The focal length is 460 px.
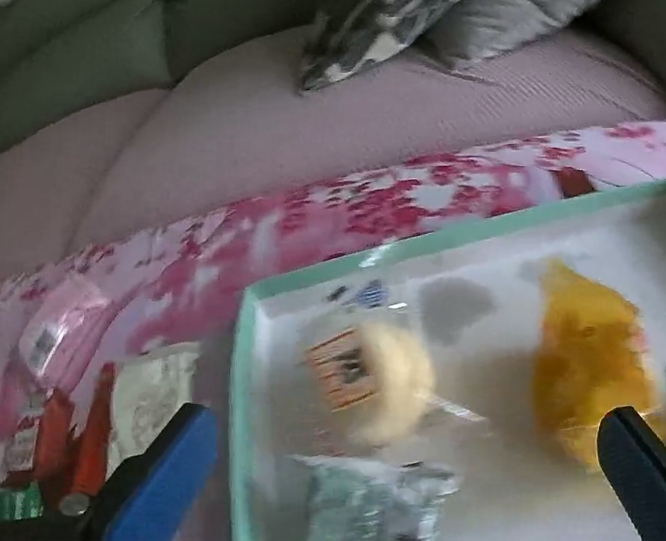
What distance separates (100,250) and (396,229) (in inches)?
11.73

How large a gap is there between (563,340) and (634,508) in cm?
11.6

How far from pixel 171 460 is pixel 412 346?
13.0 centimetres

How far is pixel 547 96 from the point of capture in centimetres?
39.5

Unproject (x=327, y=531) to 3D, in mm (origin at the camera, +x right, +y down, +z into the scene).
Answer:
(-5, 103, 161)

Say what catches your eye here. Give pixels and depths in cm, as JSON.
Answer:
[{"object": "mint-rimmed white tray", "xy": [245, 419], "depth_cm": 22.2}, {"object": "green-white packet", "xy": [373, 538], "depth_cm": 15.4}, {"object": "yellow packet", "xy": [588, 367], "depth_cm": 16.1}, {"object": "pale bun", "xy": [381, 382], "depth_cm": 18.5}]

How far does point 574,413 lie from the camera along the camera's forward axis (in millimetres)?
156

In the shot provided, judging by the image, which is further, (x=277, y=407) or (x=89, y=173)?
(x=89, y=173)

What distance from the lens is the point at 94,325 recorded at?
0.336 metres

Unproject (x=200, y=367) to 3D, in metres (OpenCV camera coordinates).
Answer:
(-0.086, 0.062, 0.283)

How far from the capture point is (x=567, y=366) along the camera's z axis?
171mm

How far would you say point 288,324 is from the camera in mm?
284

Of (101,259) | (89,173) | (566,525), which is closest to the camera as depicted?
(566,525)

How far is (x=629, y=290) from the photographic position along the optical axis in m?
0.227

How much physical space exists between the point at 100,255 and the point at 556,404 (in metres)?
0.410

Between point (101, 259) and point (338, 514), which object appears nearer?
point (338, 514)

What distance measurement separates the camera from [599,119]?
1.211 ft

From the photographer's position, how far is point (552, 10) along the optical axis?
0.407 metres
